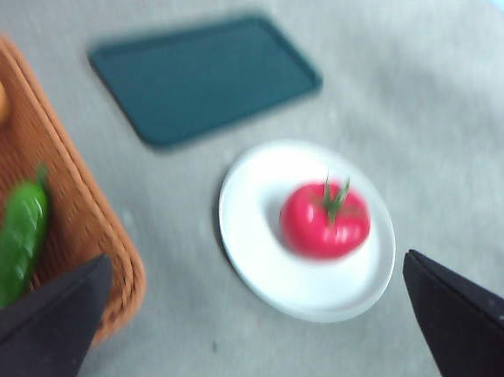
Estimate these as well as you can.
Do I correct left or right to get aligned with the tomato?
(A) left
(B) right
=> B
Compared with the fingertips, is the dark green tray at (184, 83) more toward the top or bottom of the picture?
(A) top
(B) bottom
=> A
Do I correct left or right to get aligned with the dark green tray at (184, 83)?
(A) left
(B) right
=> A
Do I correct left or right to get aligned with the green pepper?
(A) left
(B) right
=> A
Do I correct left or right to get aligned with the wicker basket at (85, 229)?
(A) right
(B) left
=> B
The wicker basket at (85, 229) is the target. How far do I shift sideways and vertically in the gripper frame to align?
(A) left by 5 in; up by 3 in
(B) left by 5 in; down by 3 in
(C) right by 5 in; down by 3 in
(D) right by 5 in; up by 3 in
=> B
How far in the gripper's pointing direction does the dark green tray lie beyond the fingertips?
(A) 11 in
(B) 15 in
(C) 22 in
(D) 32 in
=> B
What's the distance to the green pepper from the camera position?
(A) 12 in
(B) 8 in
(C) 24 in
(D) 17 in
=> A
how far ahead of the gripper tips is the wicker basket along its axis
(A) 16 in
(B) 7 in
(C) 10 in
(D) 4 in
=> B
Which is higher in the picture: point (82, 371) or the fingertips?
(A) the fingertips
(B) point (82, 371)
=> A
